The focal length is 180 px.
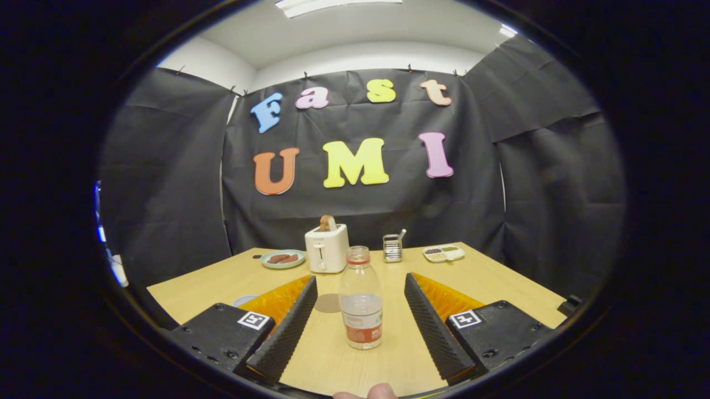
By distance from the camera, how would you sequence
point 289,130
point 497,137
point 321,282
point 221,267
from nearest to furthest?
point 321,282 < point 221,267 < point 497,137 < point 289,130

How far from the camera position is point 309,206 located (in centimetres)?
95.0

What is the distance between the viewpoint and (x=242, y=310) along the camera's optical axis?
67 mm

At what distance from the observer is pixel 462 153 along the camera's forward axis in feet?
2.870

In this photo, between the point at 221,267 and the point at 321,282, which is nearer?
the point at 321,282

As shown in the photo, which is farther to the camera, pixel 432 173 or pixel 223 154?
pixel 223 154

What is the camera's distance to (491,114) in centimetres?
77.3

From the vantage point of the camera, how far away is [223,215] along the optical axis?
3.343 ft

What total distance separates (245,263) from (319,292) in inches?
17.55

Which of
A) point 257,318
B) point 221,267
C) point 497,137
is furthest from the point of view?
point 497,137

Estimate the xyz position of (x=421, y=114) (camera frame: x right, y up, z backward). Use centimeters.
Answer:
(36.7, 63.1, -91.3)

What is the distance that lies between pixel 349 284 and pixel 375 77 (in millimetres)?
1405

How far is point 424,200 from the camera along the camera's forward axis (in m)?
0.879

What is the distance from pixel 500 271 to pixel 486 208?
57.2cm

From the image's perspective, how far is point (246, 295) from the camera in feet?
1.297

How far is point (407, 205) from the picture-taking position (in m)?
0.881

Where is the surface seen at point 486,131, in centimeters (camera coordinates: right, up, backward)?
(78.6, 54.1, -83.9)

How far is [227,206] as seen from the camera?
103.8 centimetres

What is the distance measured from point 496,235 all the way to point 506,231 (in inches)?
2.72

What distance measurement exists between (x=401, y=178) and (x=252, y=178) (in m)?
0.935

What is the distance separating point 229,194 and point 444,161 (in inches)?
54.18

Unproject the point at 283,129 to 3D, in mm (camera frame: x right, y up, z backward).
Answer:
(-507, 585, -1026)
